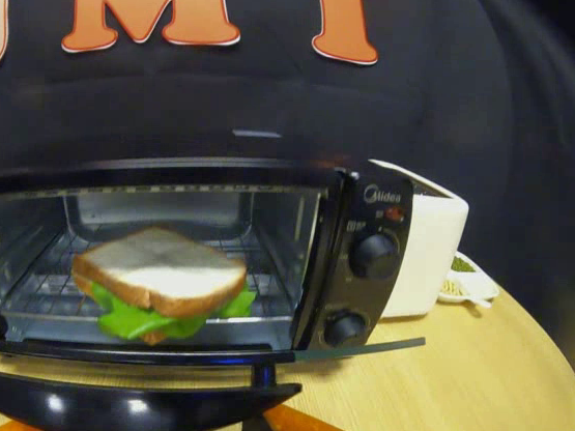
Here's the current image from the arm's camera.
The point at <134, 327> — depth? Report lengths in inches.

Around 6.7 in

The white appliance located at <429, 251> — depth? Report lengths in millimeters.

Around 328 mm

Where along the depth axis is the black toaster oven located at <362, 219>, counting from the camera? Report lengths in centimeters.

Around 20.5 cm

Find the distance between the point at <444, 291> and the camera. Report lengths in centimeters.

Around 40.2 cm

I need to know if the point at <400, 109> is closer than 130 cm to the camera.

Yep

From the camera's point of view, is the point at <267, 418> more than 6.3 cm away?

Yep

